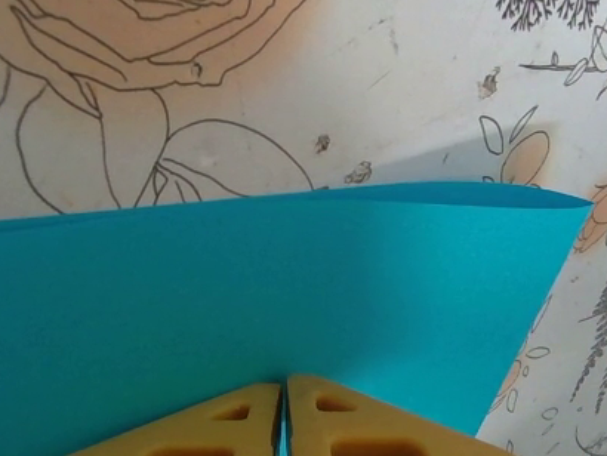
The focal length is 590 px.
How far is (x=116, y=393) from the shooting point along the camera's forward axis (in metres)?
0.074

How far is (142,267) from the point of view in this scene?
0.221 feet

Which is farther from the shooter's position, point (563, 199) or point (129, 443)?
point (563, 199)

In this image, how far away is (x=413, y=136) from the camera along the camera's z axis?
8.5cm

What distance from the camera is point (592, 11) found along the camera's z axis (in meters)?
0.096

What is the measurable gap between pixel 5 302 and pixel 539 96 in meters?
0.087

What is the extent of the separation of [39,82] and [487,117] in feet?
0.223

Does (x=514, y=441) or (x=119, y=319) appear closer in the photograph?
(x=119, y=319)

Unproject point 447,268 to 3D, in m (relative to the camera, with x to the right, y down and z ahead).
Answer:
(0.024, 0.007, 0.098)

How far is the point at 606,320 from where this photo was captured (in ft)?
0.543

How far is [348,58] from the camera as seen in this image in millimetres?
72

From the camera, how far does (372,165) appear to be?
0.083m

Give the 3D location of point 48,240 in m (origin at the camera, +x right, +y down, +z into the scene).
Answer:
(-0.027, 0.001, 0.059)

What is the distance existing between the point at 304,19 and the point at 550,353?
120 mm

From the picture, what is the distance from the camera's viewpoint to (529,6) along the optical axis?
8.7cm

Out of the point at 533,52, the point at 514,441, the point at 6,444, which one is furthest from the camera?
the point at 514,441

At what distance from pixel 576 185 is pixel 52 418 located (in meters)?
0.104

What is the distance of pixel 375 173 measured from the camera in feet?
0.276

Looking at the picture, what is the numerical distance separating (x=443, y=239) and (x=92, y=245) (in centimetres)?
5.5

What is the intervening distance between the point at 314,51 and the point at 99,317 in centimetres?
4.0

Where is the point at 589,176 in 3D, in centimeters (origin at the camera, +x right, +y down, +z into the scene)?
(5.9, -1.1, 12.2)

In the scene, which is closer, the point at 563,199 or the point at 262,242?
the point at 262,242

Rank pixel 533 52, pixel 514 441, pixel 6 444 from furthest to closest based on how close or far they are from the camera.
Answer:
pixel 514 441 > pixel 533 52 > pixel 6 444
